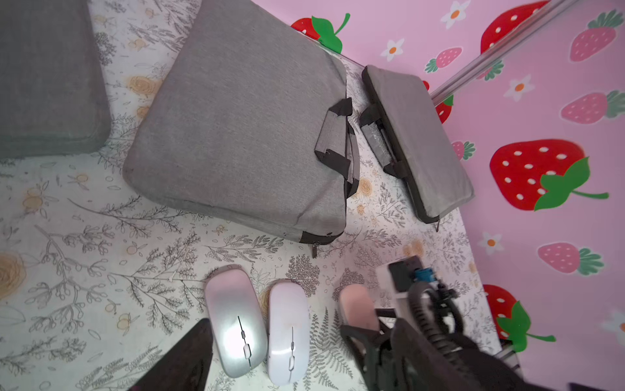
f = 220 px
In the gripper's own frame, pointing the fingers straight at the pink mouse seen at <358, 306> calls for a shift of 7.9 cm right and 19.0 cm down.
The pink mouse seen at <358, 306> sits 26.2 cm from the gripper's fingertips.
